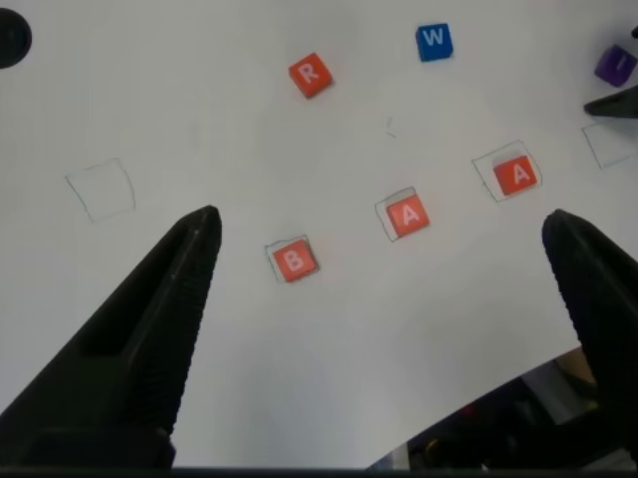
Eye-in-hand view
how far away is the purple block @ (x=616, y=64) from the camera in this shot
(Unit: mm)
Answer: 430 mm
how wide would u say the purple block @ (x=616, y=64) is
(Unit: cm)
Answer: 3.3 cm
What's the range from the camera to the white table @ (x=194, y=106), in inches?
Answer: 15.9 in
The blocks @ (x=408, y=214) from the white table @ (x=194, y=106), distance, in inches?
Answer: 8.9 in
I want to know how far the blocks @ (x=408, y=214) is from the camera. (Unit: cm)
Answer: 39.8 cm
